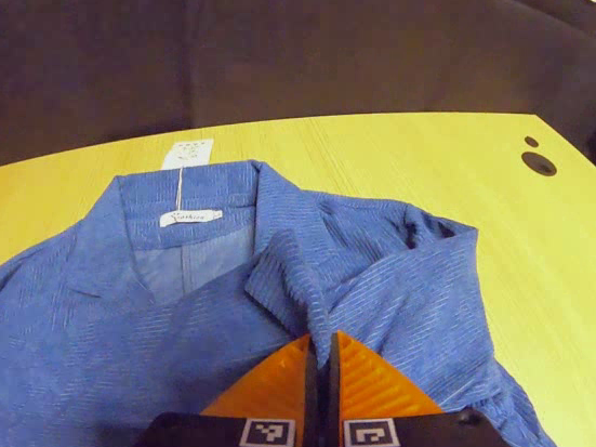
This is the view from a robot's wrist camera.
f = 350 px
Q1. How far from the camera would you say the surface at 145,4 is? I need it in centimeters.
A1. 25.7 centimetres

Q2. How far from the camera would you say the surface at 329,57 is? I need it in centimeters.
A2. 33.8 centimetres

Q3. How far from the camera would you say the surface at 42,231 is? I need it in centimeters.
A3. 29.9 centimetres

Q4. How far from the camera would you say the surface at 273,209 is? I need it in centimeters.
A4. 27.9 centimetres

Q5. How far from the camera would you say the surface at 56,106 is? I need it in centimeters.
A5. 31.1 centimetres

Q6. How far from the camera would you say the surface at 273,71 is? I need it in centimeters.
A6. 34.3 centimetres

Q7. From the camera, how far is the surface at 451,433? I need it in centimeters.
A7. 6.4 centimetres

